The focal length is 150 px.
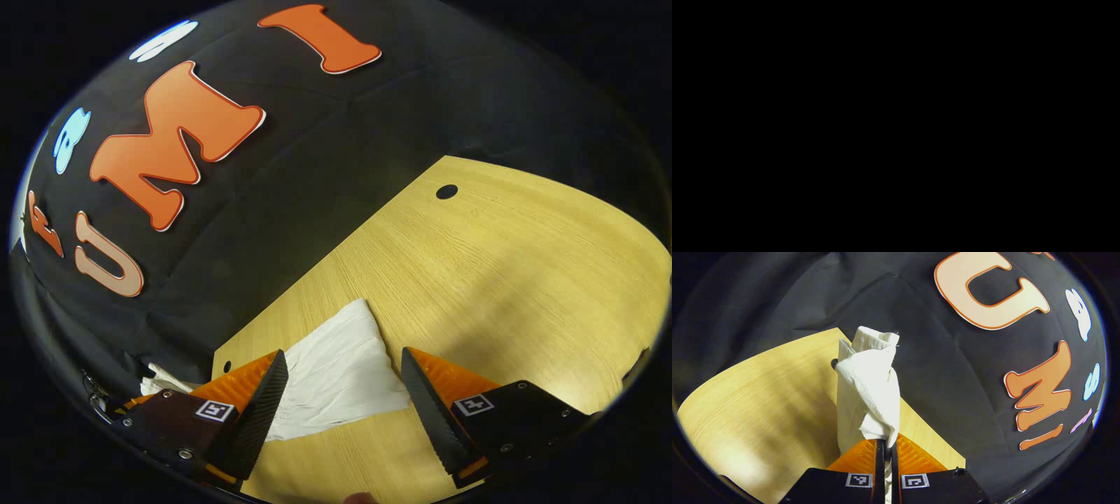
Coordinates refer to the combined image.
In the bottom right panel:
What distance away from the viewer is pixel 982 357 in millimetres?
361

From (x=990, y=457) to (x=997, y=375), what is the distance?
441mm

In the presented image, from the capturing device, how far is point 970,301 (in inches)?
11.84

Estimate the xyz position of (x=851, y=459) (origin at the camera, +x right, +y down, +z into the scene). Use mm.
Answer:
(-29, 64, 83)

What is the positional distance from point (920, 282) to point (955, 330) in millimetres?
185

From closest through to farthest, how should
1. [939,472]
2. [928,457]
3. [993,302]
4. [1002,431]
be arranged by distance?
[939,472]
[928,457]
[993,302]
[1002,431]

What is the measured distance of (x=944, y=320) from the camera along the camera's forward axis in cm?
36.0

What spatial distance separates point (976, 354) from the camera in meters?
0.36

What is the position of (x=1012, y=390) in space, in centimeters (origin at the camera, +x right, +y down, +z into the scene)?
(35.0, 4.9, 33.7)

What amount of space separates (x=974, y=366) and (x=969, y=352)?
0.05m

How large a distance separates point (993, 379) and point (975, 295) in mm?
277

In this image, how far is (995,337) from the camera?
1.038 ft

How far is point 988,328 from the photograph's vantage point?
1.044ft

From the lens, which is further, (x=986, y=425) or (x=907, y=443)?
(x=986, y=425)

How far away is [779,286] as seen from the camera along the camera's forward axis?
12.94 inches

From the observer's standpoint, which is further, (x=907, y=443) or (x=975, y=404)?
(x=975, y=404)

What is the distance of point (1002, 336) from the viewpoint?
0.31 meters
